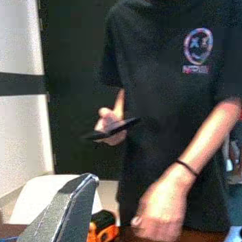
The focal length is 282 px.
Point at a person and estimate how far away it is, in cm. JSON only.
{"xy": [188, 86], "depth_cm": 70.8}
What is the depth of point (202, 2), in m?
0.672
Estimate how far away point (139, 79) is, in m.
0.750
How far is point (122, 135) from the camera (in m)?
0.828
